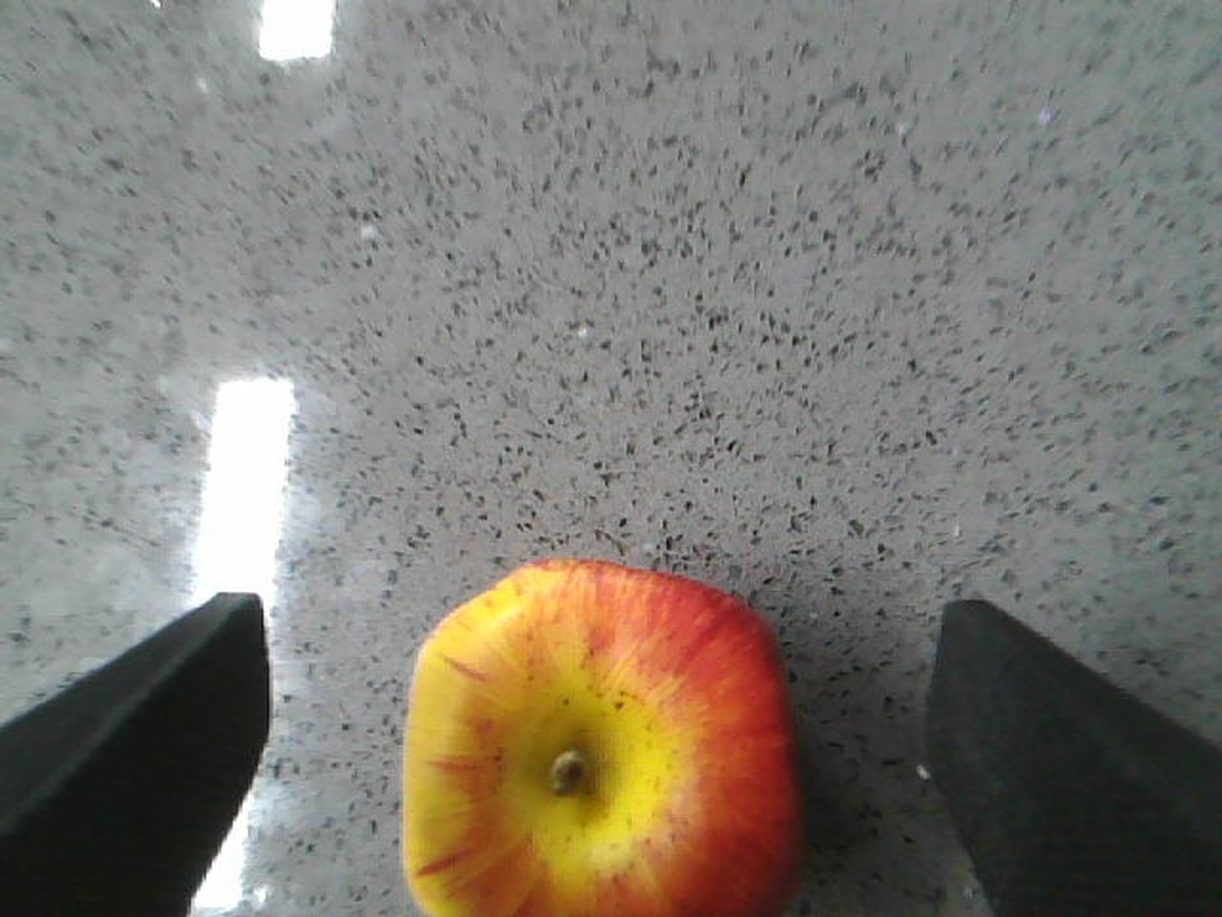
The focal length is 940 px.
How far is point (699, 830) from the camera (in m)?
0.136
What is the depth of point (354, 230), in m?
0.243
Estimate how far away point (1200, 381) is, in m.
0.208
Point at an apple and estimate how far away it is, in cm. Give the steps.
Pixel: (600, 755)
Edge pixels: (405, 737), (793, 737)
Apparent size = 793 - 405 = 388 px
Real size: about 5.9 cm
Distance = focal length * real size / apparent size = 940 * 5.9 / 388 = 14.3 cm
